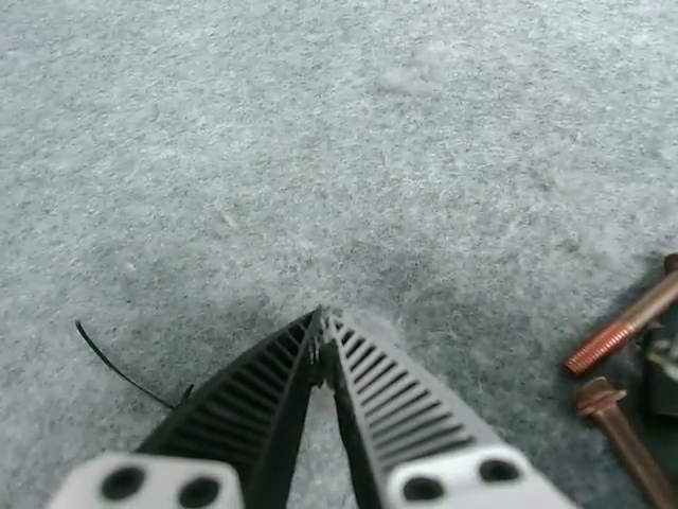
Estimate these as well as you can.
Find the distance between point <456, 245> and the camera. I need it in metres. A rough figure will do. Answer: 0.22 metres
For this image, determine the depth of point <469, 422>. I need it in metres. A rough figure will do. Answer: 0.09 metres
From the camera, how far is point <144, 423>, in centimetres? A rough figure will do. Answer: 19 centimetres
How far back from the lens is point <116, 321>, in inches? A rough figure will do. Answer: 8 inches
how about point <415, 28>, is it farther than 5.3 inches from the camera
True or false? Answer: true
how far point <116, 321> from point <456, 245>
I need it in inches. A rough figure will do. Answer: 6 inches
